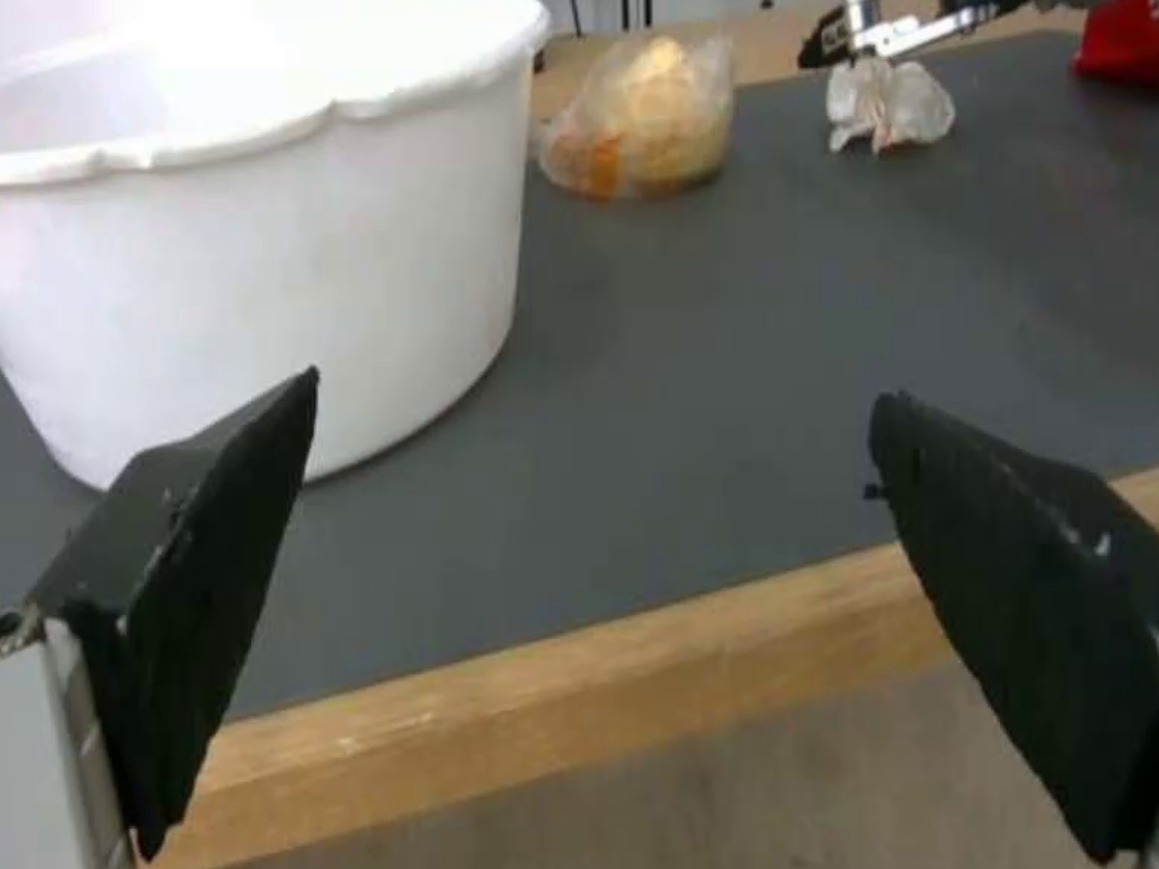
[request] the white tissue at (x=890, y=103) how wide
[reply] Approximately 4.3 cm.
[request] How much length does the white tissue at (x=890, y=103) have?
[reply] Approximately 6.9 cm.
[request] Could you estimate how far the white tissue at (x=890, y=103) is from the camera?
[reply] Approximately 40.9 cm.
